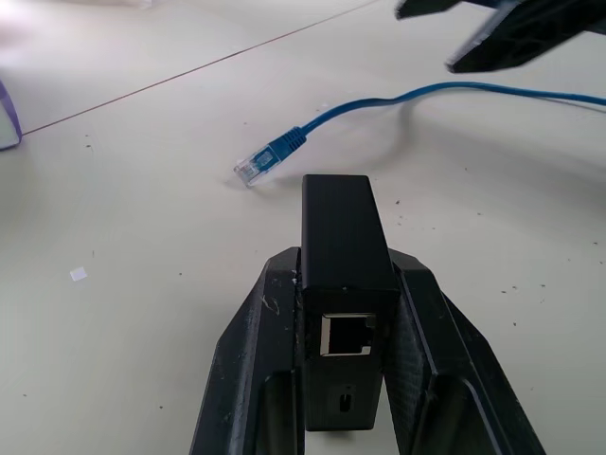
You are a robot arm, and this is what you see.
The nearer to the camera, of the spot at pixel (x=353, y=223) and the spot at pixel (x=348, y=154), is the spot at pixel (x=353, y=223).
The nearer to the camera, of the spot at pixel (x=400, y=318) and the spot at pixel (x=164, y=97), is the spot at pixel (x=400, y=318).
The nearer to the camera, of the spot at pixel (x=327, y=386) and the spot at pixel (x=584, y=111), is the spot at pixel (x=327, y=386).
